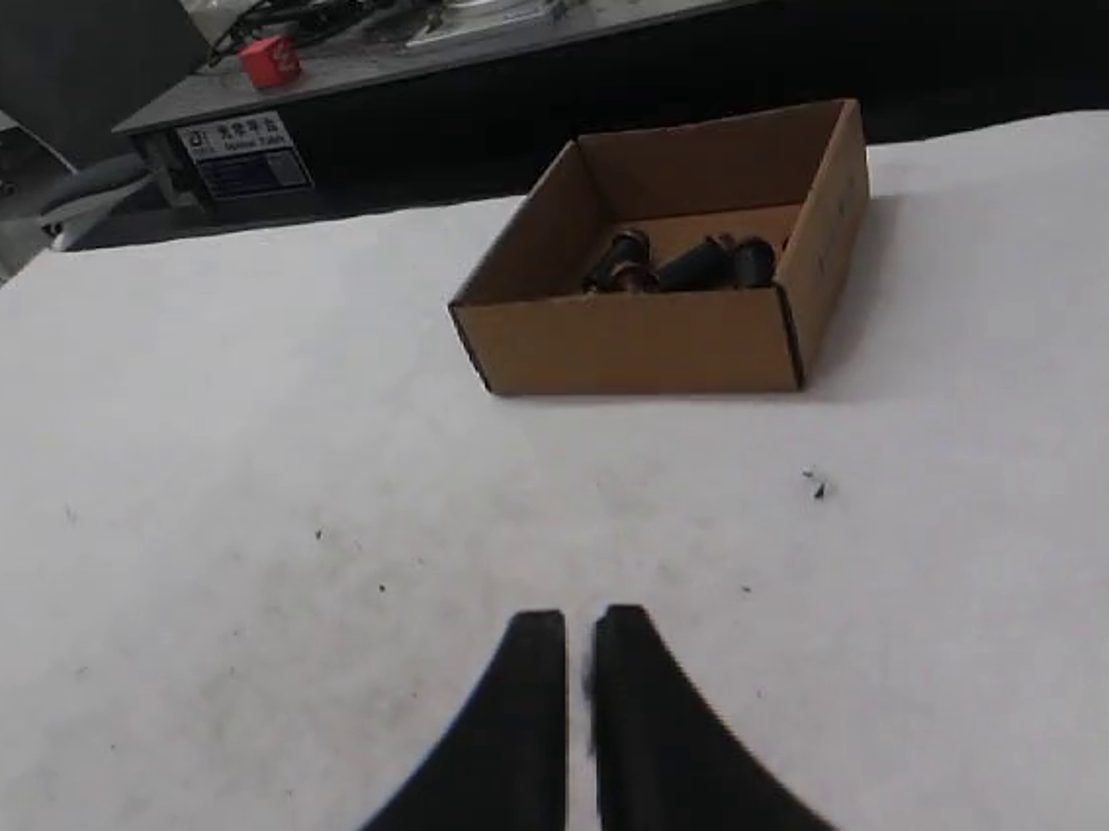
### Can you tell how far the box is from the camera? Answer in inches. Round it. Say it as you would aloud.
Sixteen inches

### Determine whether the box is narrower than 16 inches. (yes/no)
Yes

